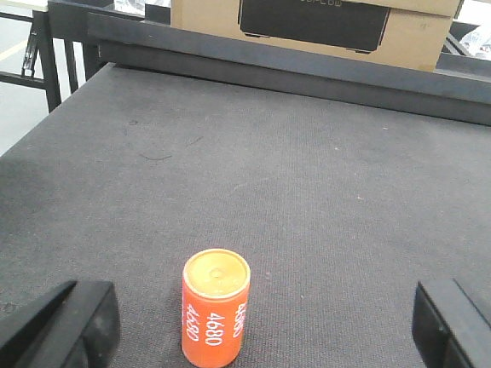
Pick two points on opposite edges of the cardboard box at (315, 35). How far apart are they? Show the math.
Physical size ≈ 39.7 cm
Opposite edges: (215, 35), (446, 35)
Apparent size = 446 − 215 = 231 px
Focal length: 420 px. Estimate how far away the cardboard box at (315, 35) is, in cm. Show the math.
Depth = focal length × physical size ÷ apparent size = 420 × 39.7 ÷ 231 = 72.2 cm
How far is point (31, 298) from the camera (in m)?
0.341
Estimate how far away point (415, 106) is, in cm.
75.9
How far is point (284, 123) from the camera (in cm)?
66.1
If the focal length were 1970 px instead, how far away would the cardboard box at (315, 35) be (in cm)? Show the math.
Depth = focal length × physical size ÷ apparent size = 1970 × 39.7 ÷ 231 = 338.6 cm
